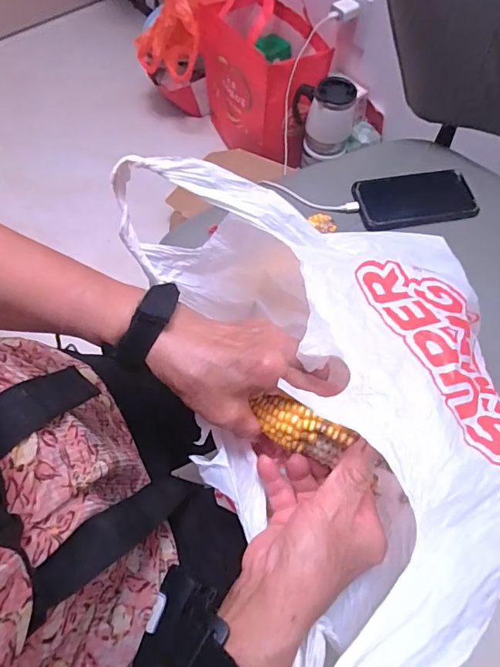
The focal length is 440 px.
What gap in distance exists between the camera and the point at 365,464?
0.276m

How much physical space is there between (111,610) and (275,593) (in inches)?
6.03

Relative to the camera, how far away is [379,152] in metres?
0.563

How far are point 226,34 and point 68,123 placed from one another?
2.396ft

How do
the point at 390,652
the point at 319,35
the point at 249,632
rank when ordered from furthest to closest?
1. the point at 319,35
2. the point at 249,632
3. the point at 390,652

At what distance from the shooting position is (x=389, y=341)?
0.906 ft

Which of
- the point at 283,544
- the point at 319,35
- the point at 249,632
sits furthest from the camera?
the point at 319,35

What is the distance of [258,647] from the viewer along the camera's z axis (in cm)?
22.3

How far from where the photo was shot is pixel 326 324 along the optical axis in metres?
0.277

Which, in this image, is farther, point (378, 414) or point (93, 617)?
point (93, 617)

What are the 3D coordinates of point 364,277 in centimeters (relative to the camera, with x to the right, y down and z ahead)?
(7.7, -3.8, 30.7)

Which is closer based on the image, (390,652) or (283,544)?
(390,652)

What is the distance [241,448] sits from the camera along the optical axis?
1.171ft

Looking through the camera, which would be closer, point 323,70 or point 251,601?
point 251,601

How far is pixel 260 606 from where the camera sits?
9.29 inches

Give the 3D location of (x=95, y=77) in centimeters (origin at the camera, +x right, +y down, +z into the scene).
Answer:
(-53.1, -86.5, 150.4)

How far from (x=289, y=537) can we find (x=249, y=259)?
233 millimetres

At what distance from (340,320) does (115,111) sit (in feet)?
4.629

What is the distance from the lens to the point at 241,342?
290mm

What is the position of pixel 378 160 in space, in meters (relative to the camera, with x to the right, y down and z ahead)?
(0.154, -0.211, 0.553)

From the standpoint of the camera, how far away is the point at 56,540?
24.4 cm

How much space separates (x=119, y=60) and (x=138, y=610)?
1671mm

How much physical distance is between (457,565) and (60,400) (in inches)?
9.66
